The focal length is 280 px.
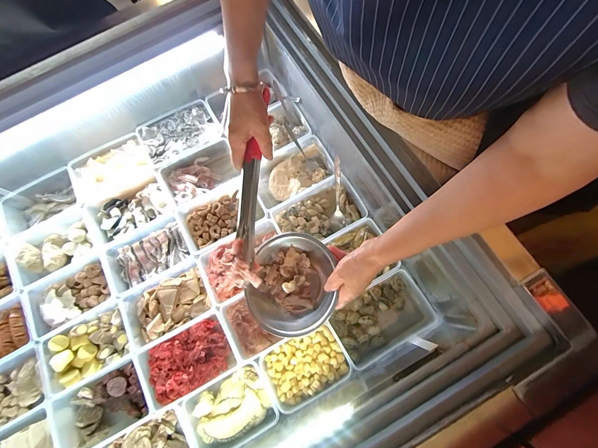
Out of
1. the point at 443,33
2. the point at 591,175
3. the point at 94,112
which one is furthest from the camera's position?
the point at 94,112

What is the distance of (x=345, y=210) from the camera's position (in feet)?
2.126

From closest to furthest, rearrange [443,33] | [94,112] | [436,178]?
1. [443,33]
2. [436,178]
3. [94,112]

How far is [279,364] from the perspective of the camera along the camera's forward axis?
0.559 metres

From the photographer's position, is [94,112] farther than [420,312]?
Yes

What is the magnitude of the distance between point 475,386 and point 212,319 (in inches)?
19.30

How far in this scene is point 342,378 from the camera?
1.733ft

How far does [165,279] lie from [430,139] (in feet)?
1.919

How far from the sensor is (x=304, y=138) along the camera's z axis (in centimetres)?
66.1

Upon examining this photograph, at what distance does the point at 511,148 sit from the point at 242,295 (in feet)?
1.661

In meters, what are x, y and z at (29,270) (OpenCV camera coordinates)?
(-0.618, 0.106, 0.636)

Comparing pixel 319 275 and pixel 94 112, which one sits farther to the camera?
pixel 94 112

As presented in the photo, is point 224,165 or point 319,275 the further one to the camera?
point 224,165

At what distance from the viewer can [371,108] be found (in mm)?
389

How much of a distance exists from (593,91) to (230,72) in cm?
35.7

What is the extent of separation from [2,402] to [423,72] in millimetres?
980

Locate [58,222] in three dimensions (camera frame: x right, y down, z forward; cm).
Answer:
(-58.3, -0.3, 67.4)

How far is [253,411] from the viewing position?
1.758 feet

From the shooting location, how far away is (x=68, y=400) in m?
0.589

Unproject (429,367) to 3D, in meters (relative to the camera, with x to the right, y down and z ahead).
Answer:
(0.182, 0.200, 0.388)

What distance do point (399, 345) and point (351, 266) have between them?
24.4 cm

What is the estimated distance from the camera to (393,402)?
0.368 metres

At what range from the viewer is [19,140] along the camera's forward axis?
1.960 ft
